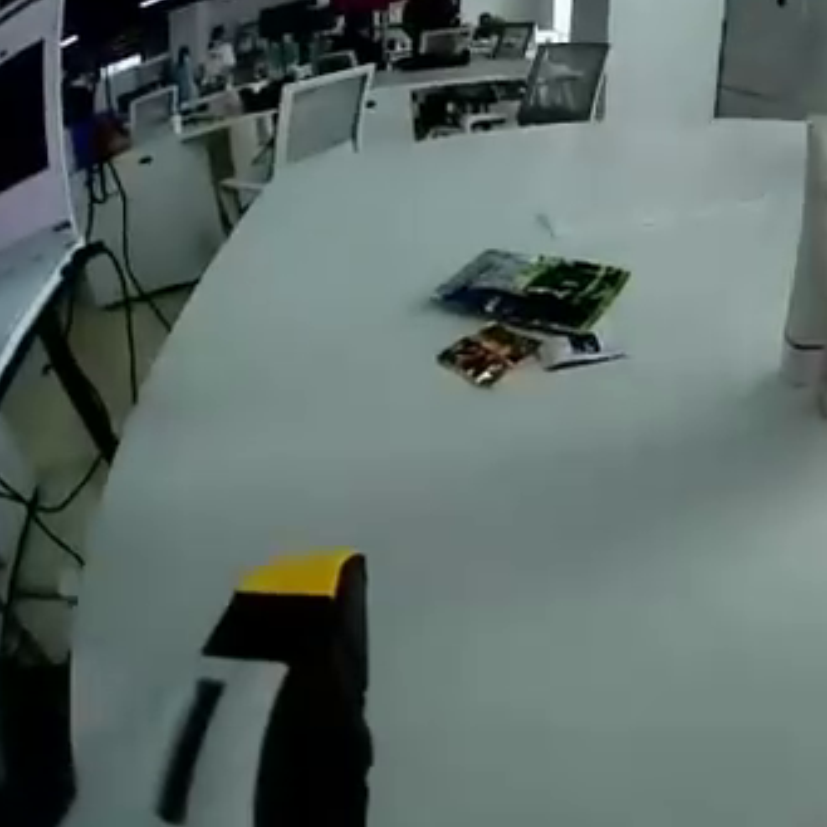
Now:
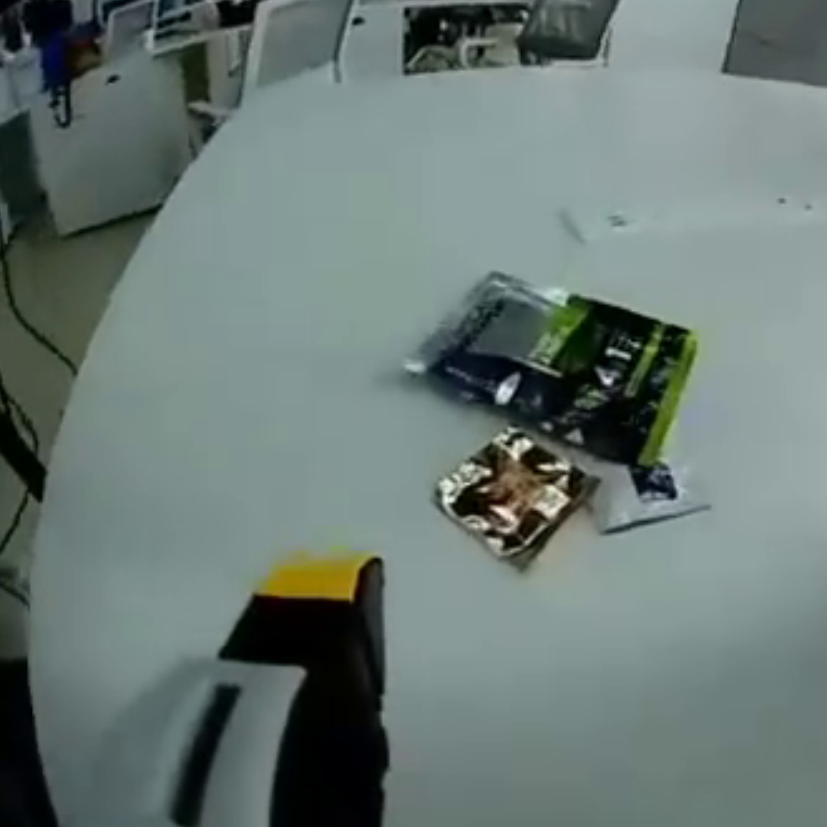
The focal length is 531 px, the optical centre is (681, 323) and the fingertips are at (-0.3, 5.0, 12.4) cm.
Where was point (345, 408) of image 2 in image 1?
[377, 334]
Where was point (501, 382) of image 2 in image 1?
[488, 301]
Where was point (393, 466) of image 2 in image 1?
[410, 351]
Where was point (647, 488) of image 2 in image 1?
[579, 346]
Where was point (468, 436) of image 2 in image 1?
[463, 329]
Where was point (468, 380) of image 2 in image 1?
[468, 302]
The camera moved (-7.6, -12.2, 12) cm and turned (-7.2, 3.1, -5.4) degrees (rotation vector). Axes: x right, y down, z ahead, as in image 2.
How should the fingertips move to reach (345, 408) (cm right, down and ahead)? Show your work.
Same point in image 1: (377, 334)
Lens distortion: too large to triangulate
Depth ~ 25.7 cm
Right of the camera ~ -19.2 cm
Down from the camera ~ 4.9 cm
From the fingertips = (right, down, depth) - fingertips = (-19.2, 4.9, 25.7) - (-0.3, 5.0, 12.4) = (-18.9, -0.1, 13.3) cm
Between the fingers? no
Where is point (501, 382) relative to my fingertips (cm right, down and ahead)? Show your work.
Same point in image 1: (488, 301)
Lens distortion: small
Without the rotation = (488, 301) rotated by (7.2, -3.1, 5.4) degrees = (458, 212)
Parallax in y = 212 - 382 = -170 px
Pixels from centre = 212 - 323 = -111 px
Depth = (focal length * move down - pixels from centre * move ahead) / parallax = (531 * (-12.2) - (-111) * 12) / (-170) = (-6478.2 - (-1332)) / (-170) = -5146.2 / (-170) = 30.3 cm
Right of the camera ~ -10.8 cm
Down from the camera ~ 3.5 cm
From the fingertips = (right, down, depth) - fingertips = (-10.8, 3.5, 30.3) - (-0.3, 5.0, 12.4) = (-10.5, -1.5, 17.9) cm
Between the fingers? no
